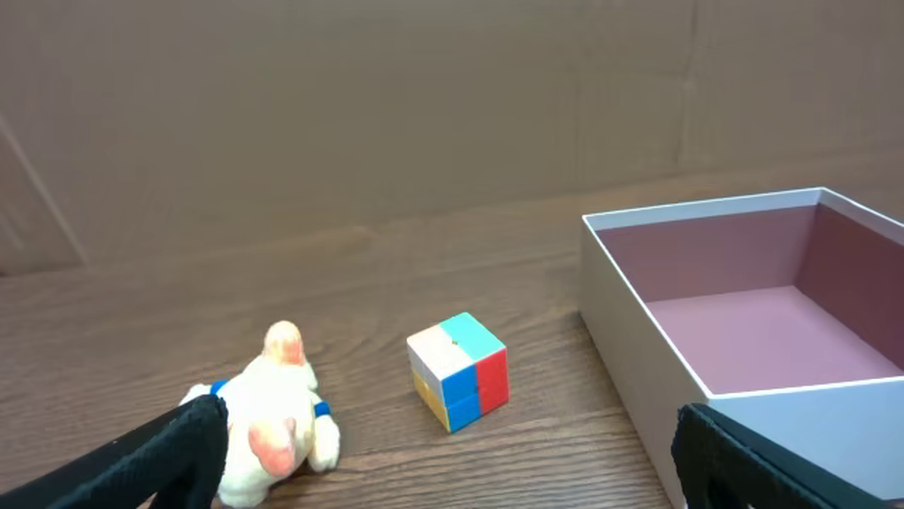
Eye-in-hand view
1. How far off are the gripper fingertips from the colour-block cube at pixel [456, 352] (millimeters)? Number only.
197
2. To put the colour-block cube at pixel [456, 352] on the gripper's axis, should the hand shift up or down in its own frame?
down
